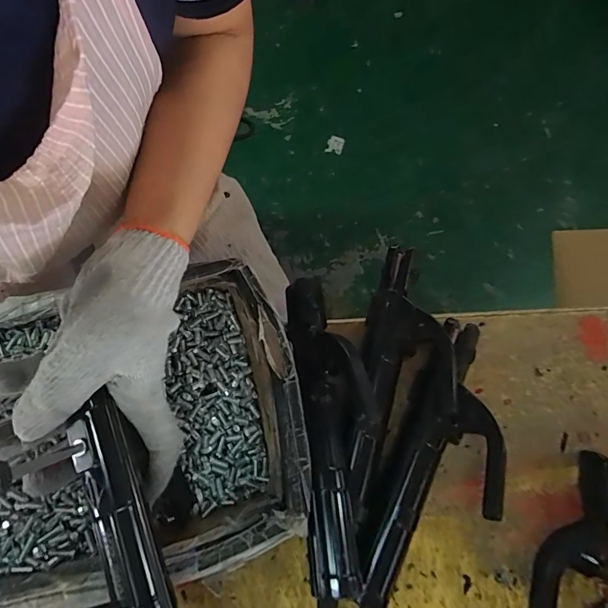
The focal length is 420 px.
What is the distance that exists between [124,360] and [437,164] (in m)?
1.30

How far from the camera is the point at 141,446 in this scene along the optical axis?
0.24 meters

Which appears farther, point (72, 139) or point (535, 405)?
point (535, 405)

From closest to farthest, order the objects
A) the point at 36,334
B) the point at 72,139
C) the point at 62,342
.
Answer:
the point at 72,139 → the point at 62,342 → the point at 36,334

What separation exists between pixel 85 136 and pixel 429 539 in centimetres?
33.2

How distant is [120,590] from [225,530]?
65 millimetres

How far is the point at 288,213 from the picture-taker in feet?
3.90

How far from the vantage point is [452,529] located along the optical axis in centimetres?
33.0

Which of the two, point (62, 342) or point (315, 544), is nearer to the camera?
point (62, 342)

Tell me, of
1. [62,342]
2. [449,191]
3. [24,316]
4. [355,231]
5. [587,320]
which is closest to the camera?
[62,342]

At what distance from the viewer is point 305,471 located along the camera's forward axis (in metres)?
0.27

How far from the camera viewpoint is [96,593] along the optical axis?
0.24 metres

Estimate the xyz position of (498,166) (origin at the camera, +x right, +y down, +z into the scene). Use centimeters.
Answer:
(54.1, -40.5, 125.8)

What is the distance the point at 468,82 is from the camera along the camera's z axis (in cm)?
131.8

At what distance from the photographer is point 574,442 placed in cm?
35.3

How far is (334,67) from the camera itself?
1.37 meters

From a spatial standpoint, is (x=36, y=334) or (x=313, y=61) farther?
(x=313, y=61)

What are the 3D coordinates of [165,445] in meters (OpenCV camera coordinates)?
(-0.080, 0.078, 0.242)

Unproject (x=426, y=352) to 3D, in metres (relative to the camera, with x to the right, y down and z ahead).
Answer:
(0.084, 0.031, 0.328)

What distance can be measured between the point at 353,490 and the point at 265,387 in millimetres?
88

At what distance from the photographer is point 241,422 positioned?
29.8 cm

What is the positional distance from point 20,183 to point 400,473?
0.29 meters

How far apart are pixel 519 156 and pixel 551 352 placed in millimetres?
1147
